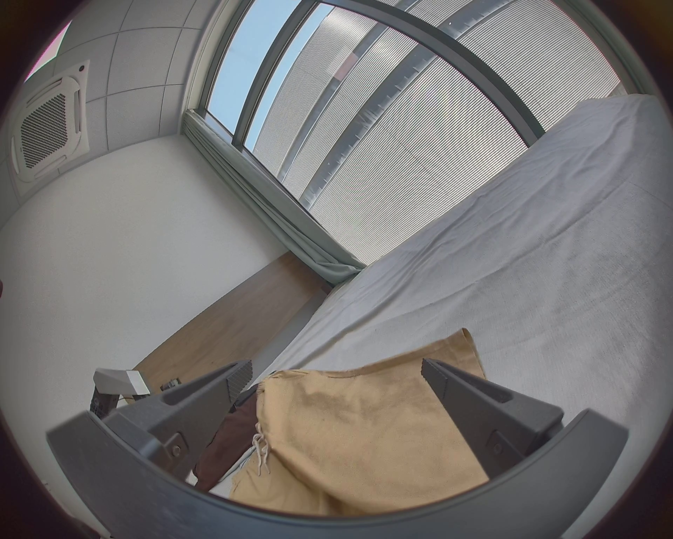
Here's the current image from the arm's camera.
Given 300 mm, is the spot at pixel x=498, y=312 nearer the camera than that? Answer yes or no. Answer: yes
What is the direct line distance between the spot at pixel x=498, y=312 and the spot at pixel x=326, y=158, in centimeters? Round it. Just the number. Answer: 121
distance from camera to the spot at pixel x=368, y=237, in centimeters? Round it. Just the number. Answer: 119
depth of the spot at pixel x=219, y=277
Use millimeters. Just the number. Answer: 1065
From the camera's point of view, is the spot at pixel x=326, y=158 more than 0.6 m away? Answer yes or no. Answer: yes
